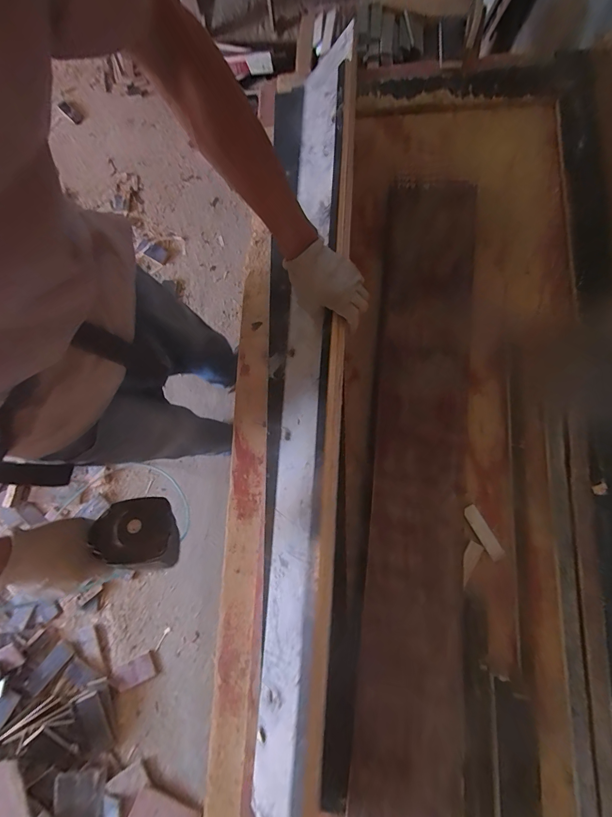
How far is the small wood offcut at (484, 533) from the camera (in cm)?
64.2
